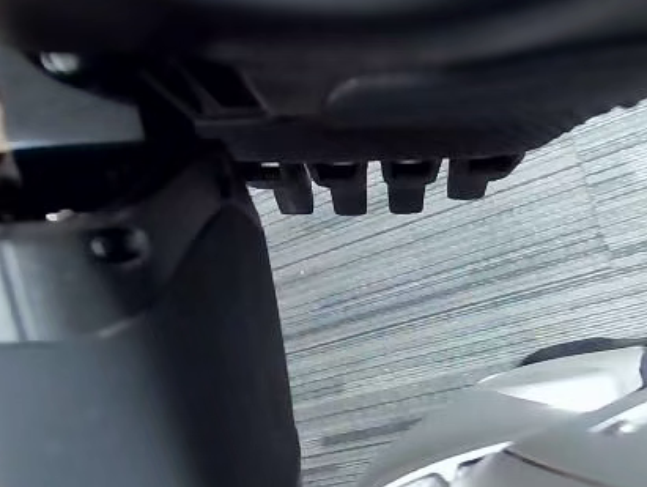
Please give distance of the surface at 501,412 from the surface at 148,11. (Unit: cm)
About 18.2 centimetres apart.
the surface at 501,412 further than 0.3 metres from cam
no
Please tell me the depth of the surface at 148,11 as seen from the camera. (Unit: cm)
Its depth is about 4.5 centimetres.
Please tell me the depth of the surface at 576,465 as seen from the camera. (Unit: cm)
About 8.4 centimetres.
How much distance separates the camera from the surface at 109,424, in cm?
Somewhere near 4.6 centimetres.
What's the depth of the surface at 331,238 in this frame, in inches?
Its depth is about 24.0 inches.
